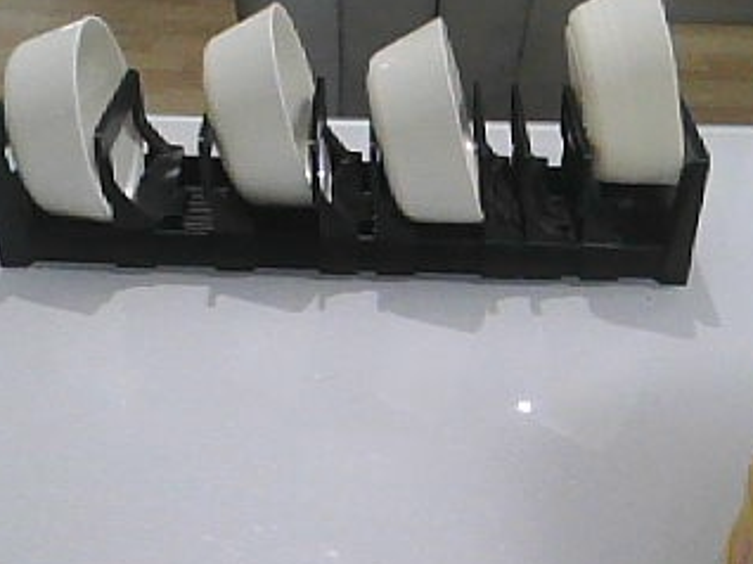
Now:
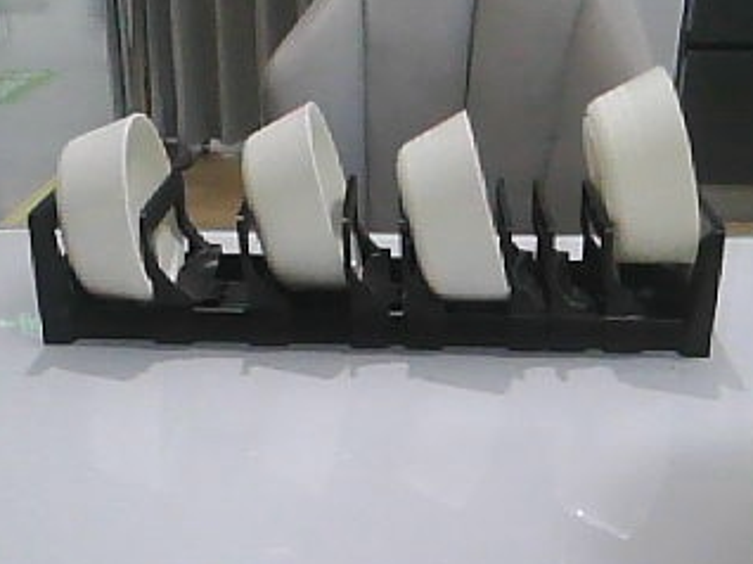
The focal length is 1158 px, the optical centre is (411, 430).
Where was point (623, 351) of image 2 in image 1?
[599, 279]
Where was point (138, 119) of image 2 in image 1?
[90, 22]
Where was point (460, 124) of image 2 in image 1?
[432, 33]
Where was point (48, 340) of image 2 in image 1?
[4, 262]
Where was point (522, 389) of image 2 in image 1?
[494, 325]
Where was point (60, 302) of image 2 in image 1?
[14, 223]
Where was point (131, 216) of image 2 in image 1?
[84, 135]
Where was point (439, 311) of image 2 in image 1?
[411, 235]
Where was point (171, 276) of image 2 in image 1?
[130, 191]
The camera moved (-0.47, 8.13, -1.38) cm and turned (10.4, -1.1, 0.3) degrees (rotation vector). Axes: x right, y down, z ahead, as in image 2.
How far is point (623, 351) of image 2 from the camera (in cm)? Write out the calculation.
In image 1: (599, 279)
Lens distortion: small
With the camera's turn undone = (599, 279) rotated by (-10.4, 1.1, -0.3) degrees = (620, 489)
Parallax in y = 489 − 351 = 138 px
Pixels from centre = 489 − 430 = 59 px
Depth = (focal length × move down − pixels from centre × move ahead) / parallax = (1158 × 8.13 − 59 × (-1.38)) / 138 = (9414.54 − (-81.42)) / 138 = 9495.96 / 138 = 68.8 cm
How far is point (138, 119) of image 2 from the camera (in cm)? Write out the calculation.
In image 1: (90, 22)
Lens distortion: small
With the camera's turn undone = (90, 22) rotated by (-10.4, 1.1, -0.3) degrees = (126, 249)
Parallax in y = 249 − 119 = 130 px
Pixels from centre = 249 − 430 = -181 px
Depth = (focal length × move down − pixels from centre × move ahead) / parallax = (1158 × 8.13 − (-181) × (-1.38)) / 130 = (9414.54 − 249.78) / 130 = 9164.76 / 130 = 70.5 cm
